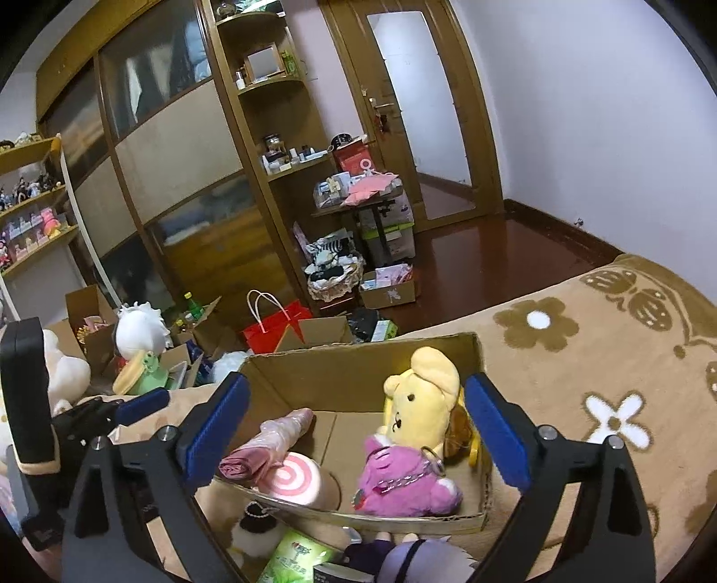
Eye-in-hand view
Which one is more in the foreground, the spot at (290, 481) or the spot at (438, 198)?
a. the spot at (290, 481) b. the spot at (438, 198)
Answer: a. the spot at (290, 481)
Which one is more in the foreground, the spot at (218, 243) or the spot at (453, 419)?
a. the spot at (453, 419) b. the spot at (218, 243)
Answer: a. the spot at (453, 419)
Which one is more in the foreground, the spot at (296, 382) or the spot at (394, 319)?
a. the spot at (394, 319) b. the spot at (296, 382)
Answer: b. the spot at (296, 382)
